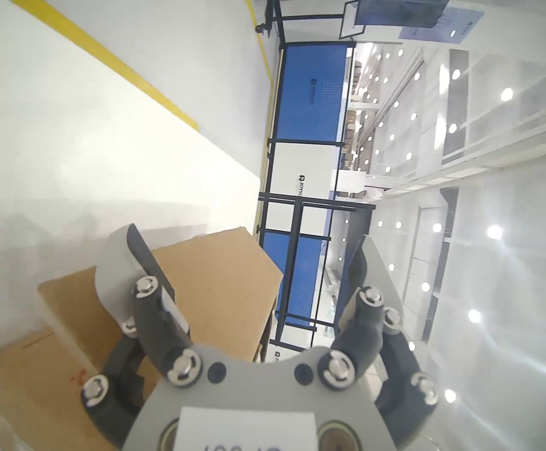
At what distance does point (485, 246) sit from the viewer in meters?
3.97

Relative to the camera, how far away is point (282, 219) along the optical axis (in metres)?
3.15

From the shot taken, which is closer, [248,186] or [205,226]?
[205,226]

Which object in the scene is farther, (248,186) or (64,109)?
(248,186)

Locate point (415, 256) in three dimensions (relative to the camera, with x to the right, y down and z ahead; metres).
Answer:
(4.373, 0.759, 5.619)

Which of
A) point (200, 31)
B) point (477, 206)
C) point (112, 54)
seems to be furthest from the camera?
point (477, 206)

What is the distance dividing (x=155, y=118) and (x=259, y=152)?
2.68 m

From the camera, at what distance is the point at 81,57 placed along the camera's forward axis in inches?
5.30

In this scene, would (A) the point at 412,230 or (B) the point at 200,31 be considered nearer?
(B) the point at 200,31

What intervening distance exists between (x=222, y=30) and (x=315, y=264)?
9.286 ft

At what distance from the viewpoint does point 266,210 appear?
319.9 centimetres

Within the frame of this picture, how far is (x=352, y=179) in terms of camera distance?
5.92 meters

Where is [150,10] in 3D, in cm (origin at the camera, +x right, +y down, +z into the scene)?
(-52.7, -103.9, 87.9)

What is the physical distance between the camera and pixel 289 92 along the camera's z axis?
292.0cm

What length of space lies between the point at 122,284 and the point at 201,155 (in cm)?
28.5

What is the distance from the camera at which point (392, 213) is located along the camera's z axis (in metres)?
6.45

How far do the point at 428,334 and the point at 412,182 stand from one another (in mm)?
3935

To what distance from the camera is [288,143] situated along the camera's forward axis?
3.02 metres

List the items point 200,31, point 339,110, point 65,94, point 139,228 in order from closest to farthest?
point 65,94 → point 139,228 → point 200,31 → point 339,110

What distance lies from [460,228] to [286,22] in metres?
5.59

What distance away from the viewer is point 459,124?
413.9 cm

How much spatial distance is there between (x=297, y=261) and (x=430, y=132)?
16.192 ft

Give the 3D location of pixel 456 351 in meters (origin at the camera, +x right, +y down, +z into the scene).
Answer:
(4.221, 2.635, 4.055)
